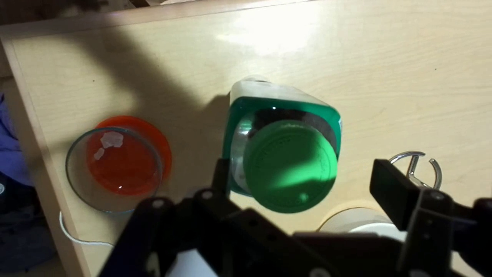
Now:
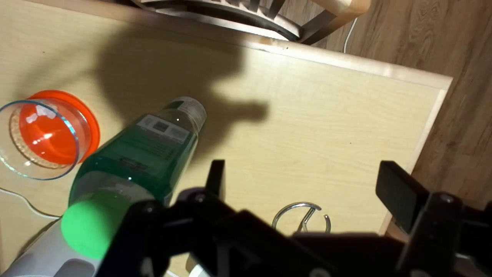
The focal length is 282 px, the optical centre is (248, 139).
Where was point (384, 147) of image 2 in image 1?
[474, 61]
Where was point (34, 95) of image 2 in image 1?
[97, 127]
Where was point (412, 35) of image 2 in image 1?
out of view
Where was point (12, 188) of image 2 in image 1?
[97, 237]
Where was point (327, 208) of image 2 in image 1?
[431, 151]
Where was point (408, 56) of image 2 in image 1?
out of view
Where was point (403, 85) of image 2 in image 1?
out of view
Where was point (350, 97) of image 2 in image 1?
[422, 18]
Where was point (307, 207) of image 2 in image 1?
[409, 157]
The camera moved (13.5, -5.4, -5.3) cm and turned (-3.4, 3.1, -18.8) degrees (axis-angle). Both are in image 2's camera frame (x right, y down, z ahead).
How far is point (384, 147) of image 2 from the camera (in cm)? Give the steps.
Same point in image 1: (474, 61)
Lens distortion: small
Without the rotation = (474, 61) rotated by (3.4, -3.1, 18.8) degrees = (467, 119)
Shift in x = 467 - 384 = 83 px
Pixels from centre = 467 - 248 = 219 px
Depth = (focal length * move right - pixels from centre * move ahead) / shift = (282 * 13.5 - 219 * (-5.3)) / 83 = (3807 - (-1160.7)) / 83 = 4967.7 / 83 = 59.9 cm
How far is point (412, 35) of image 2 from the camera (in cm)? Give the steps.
Same point in image 1: out of view, so can't triangulate
Depth by eye ≈ 128.7 cm
